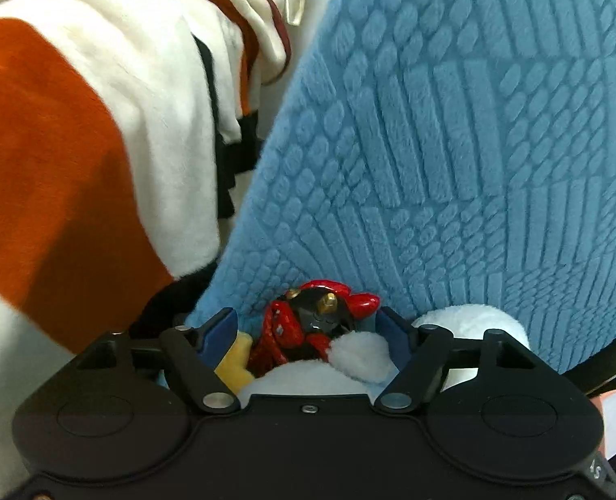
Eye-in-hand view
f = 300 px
Q: 60 mm: is the striped blanket at x=87, y=166 farther than that from the camera?
A: Yes
Q: How distant is the striped blanket at x=87, y=166 from the point at x=489, y=116, in mm? A rough figure will do. Answer in a sentence.
A: The segment joining the point at x=489, y=116 and the striped blanket at x=87, y=166 has a length of 164 mm.
Q: Find the distance between the point at x=330, y=146 and the camera. Use mm. A rough figure will do. Answer in a sentence.
A: From the lens, the point at x=330, y=146 is about 120 mm away.
Q: Estimate the camera's range to the point at x=489, y=116. Use mm. A rough figure will do. Answer in a sentence.
A: The depth of the point at x=489, y=116 is 99 mm.
Q: How much distance separates the camera from the point at x=131, y=199, in mm? A rough figure will do. Answer in a sentence.
A: The camera sees the point at x=131, y=199 at a depth of 138 mm.
